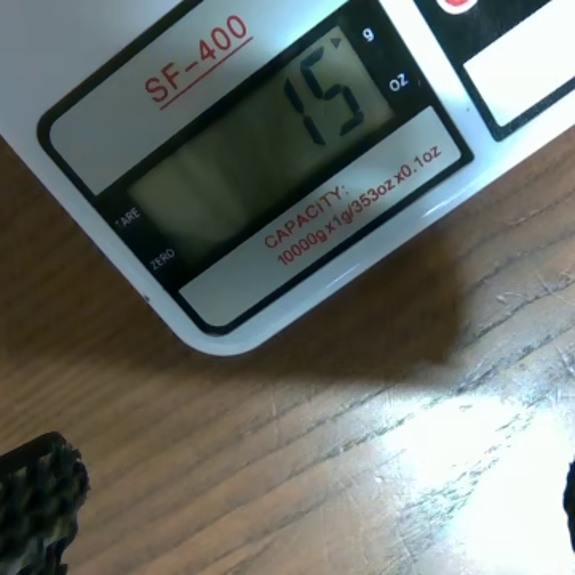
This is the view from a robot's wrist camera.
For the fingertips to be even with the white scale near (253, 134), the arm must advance 34 mm.
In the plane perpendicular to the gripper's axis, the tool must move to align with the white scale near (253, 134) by 14 mm to the left and 54 mm up.
